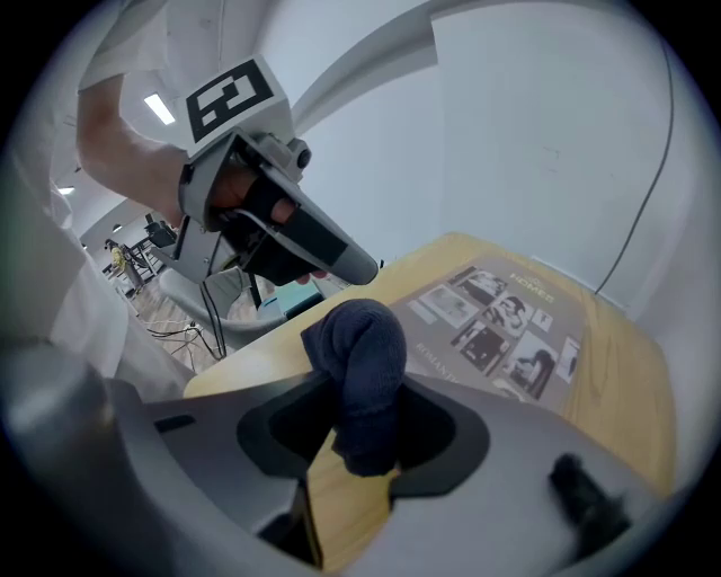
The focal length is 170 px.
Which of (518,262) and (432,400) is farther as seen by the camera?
(518,262)

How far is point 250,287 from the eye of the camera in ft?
2.313

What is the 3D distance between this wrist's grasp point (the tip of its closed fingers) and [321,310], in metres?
0.133

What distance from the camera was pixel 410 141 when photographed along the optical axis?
1.713ft

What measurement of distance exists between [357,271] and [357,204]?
3.363 ft

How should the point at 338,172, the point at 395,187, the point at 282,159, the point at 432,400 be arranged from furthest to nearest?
the point at 338,172 > the point at 395,187 > the point at 282,159 > the point at 432,400

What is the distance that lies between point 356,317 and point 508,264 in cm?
25.1

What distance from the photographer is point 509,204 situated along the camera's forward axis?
1.177 feet

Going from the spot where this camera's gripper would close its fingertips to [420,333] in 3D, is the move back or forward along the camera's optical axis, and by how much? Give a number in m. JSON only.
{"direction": "forward", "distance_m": 0.036}

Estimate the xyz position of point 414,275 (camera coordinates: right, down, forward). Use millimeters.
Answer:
(83, -19, 266)

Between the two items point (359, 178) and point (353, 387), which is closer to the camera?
point (353, 387)

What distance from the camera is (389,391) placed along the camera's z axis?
79 mm

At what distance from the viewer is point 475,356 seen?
0.117 meters

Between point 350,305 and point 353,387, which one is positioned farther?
point 350,305

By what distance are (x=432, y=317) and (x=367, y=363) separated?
0.306 feet

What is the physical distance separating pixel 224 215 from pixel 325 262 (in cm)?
8.3

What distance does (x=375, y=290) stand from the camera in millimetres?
248

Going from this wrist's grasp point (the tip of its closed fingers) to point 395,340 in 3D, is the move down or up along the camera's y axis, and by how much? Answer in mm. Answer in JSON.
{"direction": "up", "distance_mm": 23}

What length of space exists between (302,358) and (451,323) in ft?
0.509

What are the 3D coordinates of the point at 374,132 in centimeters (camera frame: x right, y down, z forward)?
(5.8, -72.4, 63.1)

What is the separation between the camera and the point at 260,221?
9.6 centimetres

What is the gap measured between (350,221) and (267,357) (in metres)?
1.136

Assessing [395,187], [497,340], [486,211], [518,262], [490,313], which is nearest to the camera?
[497,340]

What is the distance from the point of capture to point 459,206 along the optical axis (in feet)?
1.615

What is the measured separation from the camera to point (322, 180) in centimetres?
124.3

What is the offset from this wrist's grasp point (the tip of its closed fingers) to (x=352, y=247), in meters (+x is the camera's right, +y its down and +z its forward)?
(0.000, -0.080, 0.006)

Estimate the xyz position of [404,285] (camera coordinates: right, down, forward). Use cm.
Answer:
(6.4, -0.2, 24.9)
